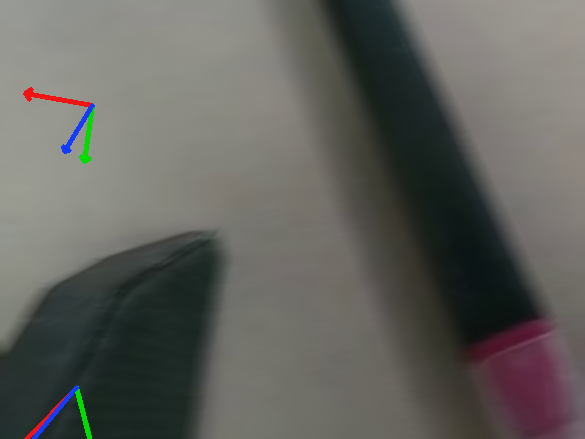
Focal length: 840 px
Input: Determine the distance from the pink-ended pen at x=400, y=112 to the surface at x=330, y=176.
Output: 14 millimetres
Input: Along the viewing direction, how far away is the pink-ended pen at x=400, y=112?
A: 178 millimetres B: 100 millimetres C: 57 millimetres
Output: B
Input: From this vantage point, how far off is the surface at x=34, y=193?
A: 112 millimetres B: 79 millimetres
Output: A
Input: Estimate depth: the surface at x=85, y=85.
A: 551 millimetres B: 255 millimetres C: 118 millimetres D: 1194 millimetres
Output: C
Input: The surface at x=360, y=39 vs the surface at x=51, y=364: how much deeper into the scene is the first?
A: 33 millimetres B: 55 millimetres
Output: A
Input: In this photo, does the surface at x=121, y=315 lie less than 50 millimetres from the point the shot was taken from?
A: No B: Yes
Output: A
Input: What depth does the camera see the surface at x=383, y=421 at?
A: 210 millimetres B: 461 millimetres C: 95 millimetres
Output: C
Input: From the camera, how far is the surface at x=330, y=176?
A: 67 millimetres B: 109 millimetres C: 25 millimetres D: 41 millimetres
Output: B
